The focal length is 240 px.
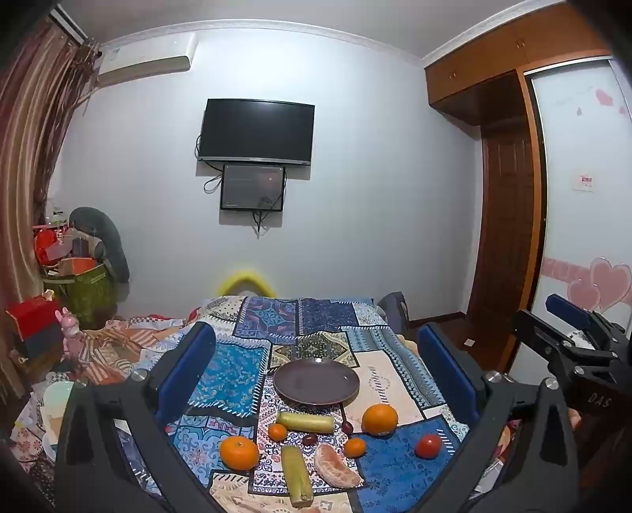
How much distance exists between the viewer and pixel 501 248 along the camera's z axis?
5.635 ft

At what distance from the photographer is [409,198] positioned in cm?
178.7

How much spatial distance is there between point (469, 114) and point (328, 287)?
201.0 centimetres

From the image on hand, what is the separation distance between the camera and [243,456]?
0.840 feet

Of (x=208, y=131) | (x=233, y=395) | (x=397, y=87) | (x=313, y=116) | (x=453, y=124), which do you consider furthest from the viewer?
(x=453, y=124)

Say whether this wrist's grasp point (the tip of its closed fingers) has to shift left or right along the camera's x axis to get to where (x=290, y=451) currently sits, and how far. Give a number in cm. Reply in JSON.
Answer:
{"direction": "left", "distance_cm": 4.2}

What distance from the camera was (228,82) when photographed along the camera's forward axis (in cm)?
129.8

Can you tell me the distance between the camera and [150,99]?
1.160 meters

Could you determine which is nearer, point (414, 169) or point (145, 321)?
point (145, 321)

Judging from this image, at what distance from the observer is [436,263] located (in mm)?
1974

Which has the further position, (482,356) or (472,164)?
(472,164)

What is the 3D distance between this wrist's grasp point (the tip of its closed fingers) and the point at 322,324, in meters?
0.687

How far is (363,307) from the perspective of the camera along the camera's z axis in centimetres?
90.1

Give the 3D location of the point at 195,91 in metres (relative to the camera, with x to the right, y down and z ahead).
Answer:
(-0.841, -1.129, 1.251)

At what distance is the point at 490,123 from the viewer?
1638 mm

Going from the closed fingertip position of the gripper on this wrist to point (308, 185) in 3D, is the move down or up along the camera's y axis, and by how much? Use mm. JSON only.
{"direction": "up", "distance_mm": 491}

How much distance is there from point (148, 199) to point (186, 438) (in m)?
1.517

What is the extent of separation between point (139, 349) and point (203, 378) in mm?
542

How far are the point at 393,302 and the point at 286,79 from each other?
5.908ft

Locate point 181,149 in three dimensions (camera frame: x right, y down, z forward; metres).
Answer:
(-0.891, -0.686, 1.314)

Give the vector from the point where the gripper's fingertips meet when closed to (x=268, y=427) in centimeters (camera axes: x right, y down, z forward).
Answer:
(-9.1, 28.7, 23.1)

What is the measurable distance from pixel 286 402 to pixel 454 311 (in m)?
2.292

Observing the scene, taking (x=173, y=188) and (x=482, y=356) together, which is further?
(x=482, y=356)

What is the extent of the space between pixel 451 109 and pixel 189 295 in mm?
2618

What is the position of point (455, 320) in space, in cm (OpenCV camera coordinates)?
(141.9, 68.4, 214.9)

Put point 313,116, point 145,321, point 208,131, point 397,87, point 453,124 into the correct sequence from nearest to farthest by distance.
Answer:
point 145,321 → point 208,131 → point 313,116 → point 397,87 → point 453,124

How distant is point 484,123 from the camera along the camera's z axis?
5.570 ft
